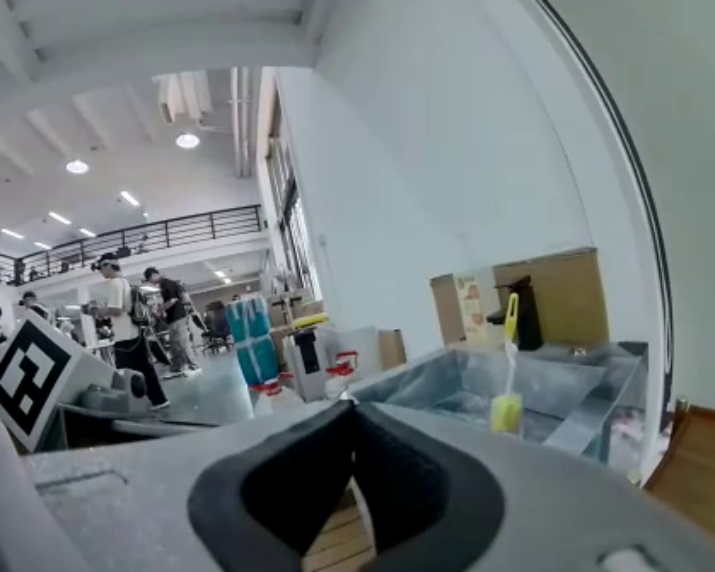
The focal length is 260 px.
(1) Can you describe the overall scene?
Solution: This is a large, bright indoor workspace with white walls, ceiling lights and a railed upper level. Several people stand in the background on the left, at least one of them wearing a headset. Closer to the camera are dark gripper fingers, cardboard, containers and a grey basin-like area.
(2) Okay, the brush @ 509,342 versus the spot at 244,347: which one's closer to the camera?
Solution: brush @ 509,342
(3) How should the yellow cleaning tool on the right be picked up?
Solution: Grip it gently by its upper handle, keeping clear of the soft yellow head at the bottom.
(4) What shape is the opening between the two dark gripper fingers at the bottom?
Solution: Roughly a pointed arch
